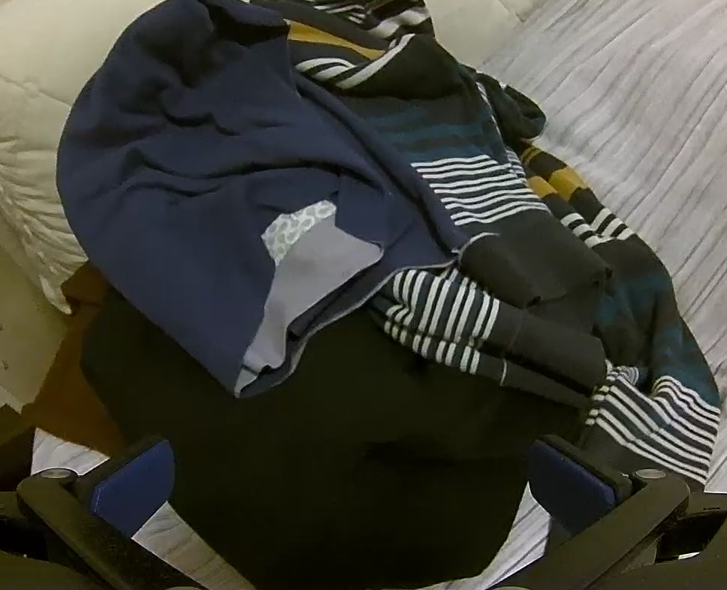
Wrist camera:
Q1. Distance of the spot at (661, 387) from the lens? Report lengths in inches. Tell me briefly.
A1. The spot at (661, 387) has a depth from the camera of 12.8 in.

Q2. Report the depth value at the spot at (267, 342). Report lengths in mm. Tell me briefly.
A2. The distance from the camera to the spot at (267, 342) is 342 mm.

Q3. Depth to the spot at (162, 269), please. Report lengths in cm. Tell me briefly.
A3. Relative to the camera, the spot at (162, 269) sits at a depth of 36.2 cm.

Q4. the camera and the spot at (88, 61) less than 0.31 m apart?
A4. No

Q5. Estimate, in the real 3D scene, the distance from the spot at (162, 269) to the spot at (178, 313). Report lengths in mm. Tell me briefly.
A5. The spot at (178, 313) lies at a distance from the spot at (162, 269) of about 34 mm.

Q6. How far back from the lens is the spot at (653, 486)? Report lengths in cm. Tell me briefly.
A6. From where the picture was taken, the spot at (653, 486) is about 8.4 cm away.

